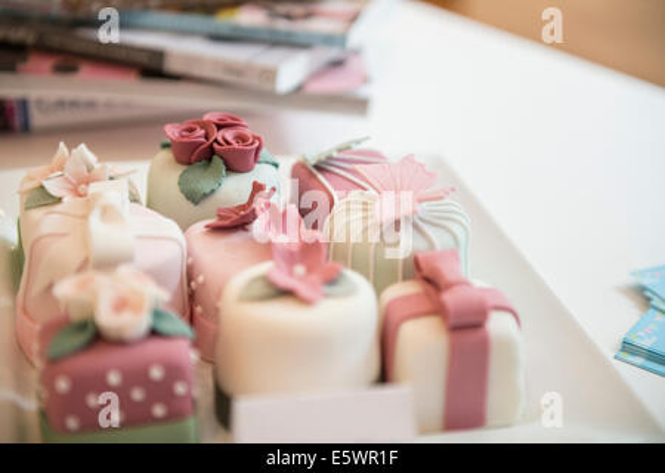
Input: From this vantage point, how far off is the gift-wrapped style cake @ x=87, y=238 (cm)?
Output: ~37.1 centimeters
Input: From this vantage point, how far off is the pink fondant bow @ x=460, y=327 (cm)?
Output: ~35.0 centimeters
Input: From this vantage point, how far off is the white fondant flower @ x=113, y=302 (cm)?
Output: ~33.3 centimeters
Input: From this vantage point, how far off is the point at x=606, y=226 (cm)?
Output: ~50.5 centimeters
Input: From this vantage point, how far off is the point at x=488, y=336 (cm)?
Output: ~35.0 centimeters
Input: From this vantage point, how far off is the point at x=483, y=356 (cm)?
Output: ~35.1 centimeters
